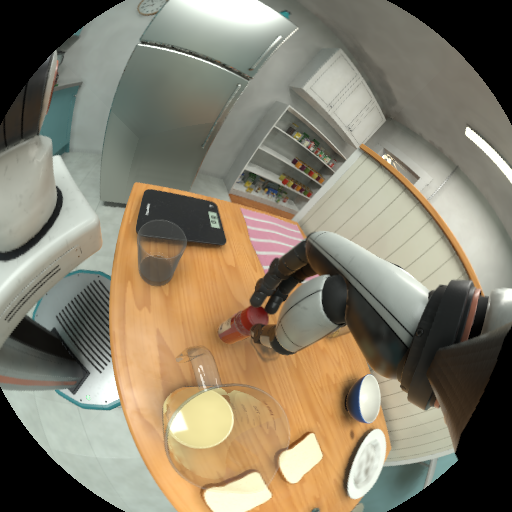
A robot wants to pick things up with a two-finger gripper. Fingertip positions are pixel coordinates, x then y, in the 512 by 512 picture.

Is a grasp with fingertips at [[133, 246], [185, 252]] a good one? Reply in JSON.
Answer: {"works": true}

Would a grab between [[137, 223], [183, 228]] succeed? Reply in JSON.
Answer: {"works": false, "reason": "slips"}

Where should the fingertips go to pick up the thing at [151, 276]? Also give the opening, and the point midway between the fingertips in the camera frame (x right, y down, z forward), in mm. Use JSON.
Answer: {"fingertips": [[134, 243], [185, 255]], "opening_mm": 90, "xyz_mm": [-157, -10, 252]}

